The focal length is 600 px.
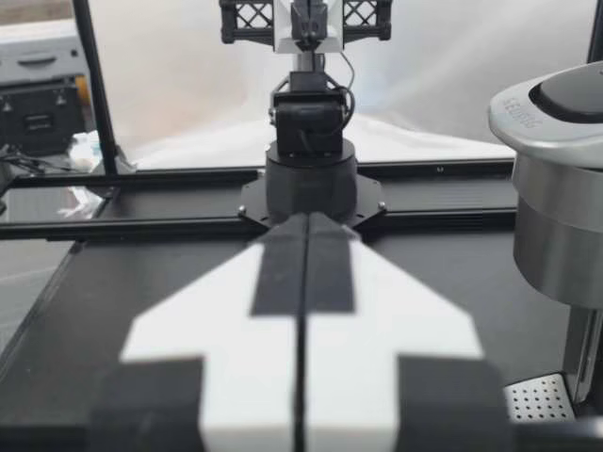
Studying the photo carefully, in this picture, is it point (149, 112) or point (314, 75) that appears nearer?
point (314, 75)

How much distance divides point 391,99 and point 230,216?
38.4cm

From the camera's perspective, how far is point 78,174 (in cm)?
94.6

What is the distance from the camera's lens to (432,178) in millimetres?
899

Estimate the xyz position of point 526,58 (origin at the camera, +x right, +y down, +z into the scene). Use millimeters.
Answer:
(347, -269, 914)

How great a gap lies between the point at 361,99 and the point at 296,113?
35.9cm

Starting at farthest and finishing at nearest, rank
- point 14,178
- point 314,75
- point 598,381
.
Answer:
1. point 14,178
2. point 314,75
3. point 598,381

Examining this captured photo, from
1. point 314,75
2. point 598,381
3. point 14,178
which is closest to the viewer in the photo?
point 598,381

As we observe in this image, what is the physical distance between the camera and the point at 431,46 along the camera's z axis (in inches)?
37.43

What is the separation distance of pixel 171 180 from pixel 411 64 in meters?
0.43

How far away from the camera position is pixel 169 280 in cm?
70.1

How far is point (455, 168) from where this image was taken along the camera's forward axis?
903 mm

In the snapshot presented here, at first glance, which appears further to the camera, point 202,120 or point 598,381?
point 202,120

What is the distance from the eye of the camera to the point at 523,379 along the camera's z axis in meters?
0.53

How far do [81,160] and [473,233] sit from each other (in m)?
0.66

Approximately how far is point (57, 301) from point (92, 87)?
0.39 metres

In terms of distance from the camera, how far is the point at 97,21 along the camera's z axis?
0.88m

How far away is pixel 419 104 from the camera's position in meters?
1.00

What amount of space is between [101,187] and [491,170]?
0.60 m

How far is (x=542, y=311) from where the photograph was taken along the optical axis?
0.63 metres

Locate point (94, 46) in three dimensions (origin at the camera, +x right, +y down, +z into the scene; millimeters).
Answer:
(-304, -281, 894)

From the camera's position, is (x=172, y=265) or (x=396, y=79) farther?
(x=396, y=79)

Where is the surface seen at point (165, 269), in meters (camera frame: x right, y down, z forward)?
(-0.160, 0.042, 0.720)
